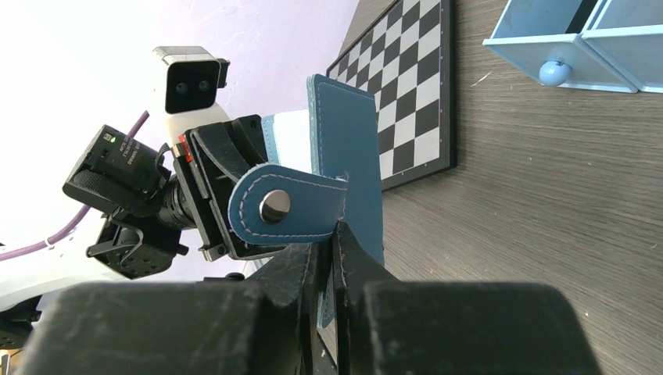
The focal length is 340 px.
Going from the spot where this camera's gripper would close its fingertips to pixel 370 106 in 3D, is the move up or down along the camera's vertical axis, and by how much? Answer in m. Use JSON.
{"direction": "up", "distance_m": 0.052}

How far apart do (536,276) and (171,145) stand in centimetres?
28.3

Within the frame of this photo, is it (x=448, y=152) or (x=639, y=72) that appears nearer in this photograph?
(x=639, y=72)

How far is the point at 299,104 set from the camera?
77.8 cm

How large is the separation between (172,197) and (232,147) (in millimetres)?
89

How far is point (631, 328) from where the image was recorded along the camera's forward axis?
7.64 inches

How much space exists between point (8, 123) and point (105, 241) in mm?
472

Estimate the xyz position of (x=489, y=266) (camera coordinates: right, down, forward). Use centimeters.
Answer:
(13.1, 6.5, 28.1)

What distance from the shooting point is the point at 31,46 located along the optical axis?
581 mm

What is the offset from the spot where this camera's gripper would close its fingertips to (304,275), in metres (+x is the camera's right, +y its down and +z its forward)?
(-0.004, 0.005, -0.066)

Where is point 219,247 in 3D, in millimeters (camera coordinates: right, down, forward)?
(-83, 43, 246)

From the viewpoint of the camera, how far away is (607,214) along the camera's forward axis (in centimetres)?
21.9

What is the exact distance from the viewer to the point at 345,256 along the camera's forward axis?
98 millimetres

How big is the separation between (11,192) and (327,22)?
710 mm

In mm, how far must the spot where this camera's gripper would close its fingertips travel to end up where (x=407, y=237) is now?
246

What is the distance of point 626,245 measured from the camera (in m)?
0.21

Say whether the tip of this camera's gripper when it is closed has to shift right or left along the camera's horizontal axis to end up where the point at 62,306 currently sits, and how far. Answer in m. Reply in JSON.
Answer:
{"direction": "left", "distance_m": 0.023}

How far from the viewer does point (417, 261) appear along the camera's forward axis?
354 mm

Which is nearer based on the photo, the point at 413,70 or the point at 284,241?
the point at 284,241

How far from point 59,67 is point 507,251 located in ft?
2.50

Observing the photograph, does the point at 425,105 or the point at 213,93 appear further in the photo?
the point at 425,105

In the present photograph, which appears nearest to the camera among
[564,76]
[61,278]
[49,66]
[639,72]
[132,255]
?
[639,72]

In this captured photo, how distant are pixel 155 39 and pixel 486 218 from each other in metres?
0.67

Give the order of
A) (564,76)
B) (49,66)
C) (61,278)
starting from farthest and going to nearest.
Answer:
(49,66), (61,278), (564,76)

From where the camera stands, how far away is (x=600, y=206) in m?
0.22

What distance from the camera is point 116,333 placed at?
3.1 centimetres

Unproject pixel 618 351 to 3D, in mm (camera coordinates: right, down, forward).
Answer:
(167, 96, 196)
